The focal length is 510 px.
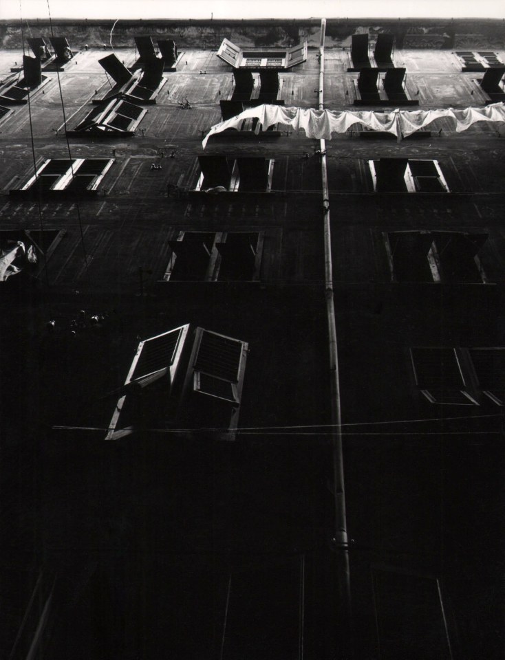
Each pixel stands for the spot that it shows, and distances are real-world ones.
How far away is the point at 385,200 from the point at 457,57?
30552 mm

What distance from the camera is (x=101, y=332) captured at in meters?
17.8

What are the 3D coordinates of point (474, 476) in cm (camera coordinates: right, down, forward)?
(572, 377, 1323)

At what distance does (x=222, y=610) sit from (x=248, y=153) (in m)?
25.2

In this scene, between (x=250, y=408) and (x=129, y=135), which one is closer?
(x=250, y=408)

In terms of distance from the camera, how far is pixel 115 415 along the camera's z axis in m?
14.9

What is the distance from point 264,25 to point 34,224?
124 feet

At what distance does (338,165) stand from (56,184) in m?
15.1

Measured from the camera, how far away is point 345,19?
162 ft

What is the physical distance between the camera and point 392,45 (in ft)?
147

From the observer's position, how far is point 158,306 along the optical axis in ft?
62.4

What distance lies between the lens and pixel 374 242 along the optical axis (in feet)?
72.0

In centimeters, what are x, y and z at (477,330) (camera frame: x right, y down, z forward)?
(770, 1, 1753)

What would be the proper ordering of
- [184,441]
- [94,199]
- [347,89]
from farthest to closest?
[347,89]
[94,199]
[184,441]

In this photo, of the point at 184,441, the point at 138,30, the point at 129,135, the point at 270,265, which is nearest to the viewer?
the point at 184,441

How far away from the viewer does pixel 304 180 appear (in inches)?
1051

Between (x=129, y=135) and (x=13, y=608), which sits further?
(x=129, y=135)

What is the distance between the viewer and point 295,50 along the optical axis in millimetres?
47906

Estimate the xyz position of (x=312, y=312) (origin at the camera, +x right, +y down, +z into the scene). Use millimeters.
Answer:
(2150, -634, 18531)

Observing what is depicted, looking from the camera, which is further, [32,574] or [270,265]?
[270,265]

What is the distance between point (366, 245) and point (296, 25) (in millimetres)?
38263

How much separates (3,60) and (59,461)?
48.2 metres

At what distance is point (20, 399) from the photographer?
611 inches
